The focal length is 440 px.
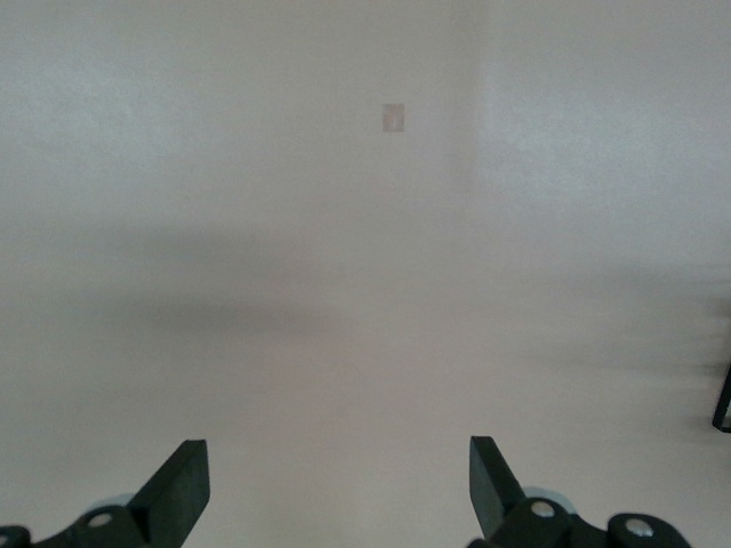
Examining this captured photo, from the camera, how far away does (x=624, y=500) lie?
1.923 ft

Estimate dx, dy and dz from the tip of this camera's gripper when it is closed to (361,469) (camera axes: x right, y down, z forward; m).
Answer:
(0.000, 0.189, 0.417)

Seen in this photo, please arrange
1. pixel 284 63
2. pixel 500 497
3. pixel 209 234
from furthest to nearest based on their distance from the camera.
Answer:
pixel 209 234 > pixel 284 63 > pixel 500 497

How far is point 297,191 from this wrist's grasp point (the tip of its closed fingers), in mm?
385

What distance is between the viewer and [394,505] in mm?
592

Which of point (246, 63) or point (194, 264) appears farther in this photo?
point (194, 264)

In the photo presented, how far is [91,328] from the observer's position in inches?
21.44

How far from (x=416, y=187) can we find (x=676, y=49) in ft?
1.021

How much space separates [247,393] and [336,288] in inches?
7.07

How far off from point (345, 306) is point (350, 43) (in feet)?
0.959

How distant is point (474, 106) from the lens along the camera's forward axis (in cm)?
48.4

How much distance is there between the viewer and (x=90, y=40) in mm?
475

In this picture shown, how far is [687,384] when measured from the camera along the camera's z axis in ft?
1.806

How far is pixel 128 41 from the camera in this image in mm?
475

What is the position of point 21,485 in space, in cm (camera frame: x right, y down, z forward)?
(-46.8, 27.9, 59.2)

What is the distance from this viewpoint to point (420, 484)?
58.5 centimetres

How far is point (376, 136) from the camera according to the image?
0.492m

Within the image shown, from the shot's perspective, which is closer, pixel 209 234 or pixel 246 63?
pixel 246 63

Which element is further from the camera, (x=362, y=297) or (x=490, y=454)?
(x=362, y=297)

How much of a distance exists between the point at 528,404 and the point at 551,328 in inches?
4.08

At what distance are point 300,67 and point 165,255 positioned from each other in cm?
26.6

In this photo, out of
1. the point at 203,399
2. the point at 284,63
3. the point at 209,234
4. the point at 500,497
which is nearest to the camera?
the point at 500,497

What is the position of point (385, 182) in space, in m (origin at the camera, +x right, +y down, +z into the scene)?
(0.019, -0.110, 0.503)

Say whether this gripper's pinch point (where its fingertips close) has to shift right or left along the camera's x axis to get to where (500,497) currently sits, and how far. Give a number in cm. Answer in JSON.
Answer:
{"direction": "right", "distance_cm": 4.4}

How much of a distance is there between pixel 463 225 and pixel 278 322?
0.249m

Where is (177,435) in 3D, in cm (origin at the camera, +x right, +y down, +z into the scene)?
(-25.0, 20.4, 57.4)

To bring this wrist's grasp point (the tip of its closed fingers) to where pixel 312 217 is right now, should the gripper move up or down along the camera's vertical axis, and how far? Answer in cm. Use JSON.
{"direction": "up", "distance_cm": 13.3}
